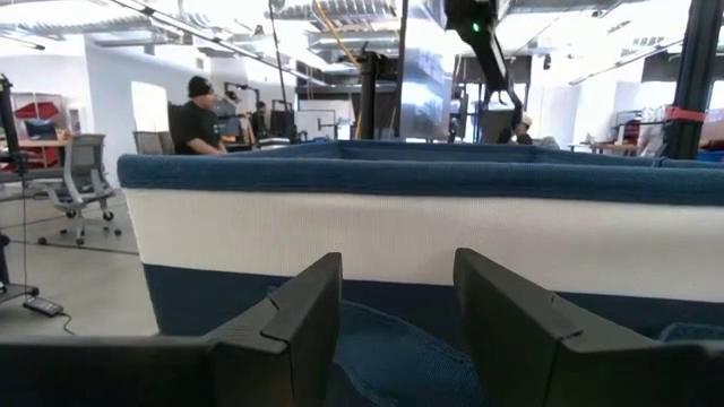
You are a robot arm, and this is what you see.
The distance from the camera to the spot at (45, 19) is 4.2 m.
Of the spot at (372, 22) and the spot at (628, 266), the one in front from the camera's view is the spot at (628, 266).
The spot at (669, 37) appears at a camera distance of 3.8 m.
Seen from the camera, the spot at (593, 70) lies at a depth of 4.2 m.
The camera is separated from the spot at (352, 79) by 4.8 m.
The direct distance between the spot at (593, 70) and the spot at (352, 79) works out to 2.9 m.
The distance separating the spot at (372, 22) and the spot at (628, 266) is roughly 4.8 m.
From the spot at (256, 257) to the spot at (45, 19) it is 5.8 m.
